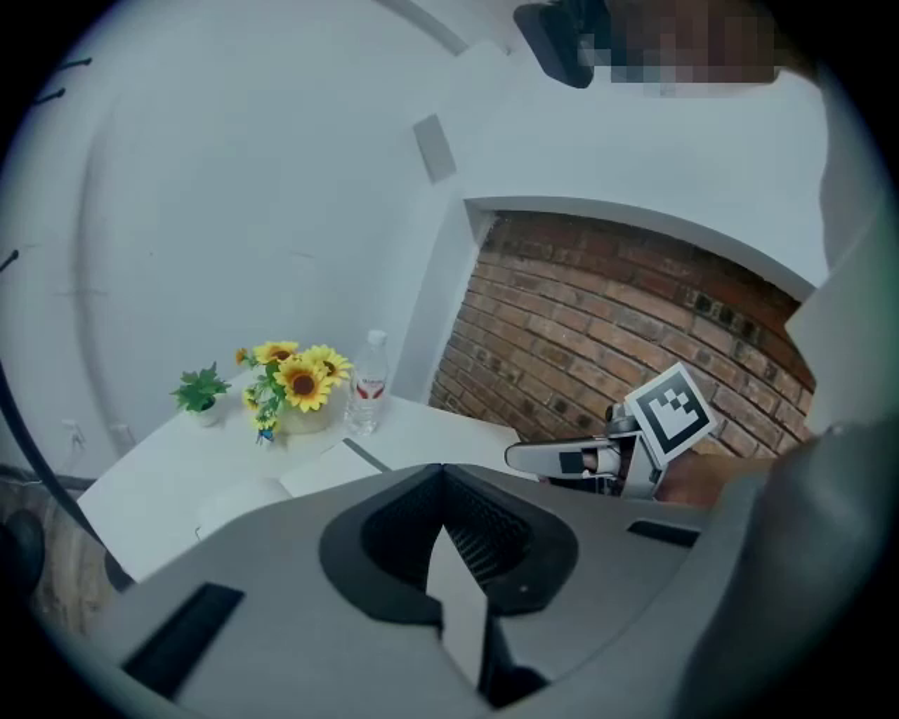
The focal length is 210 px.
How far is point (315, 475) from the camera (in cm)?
29.0
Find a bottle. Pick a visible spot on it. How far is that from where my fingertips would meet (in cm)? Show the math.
Where the fingertips would meet: at (461, 457), depth ≈ 11.0 cm
Bottle: at (370, 371), depth ≈ 35.6 cm
Ahead = object depth - fingertip depth = 35.6 - 11.0 = 24.6 cm
Right of the fingertips ≈ -14.1 cm
Down from the fingertips ≈ -3.3 cm
Straight-line distance = √(ahead² + right² + down²) = √(24.6² + (-14.1)² + (-3.3)²) = 28.5 cm
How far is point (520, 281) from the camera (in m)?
0.666
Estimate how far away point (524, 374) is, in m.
0.649
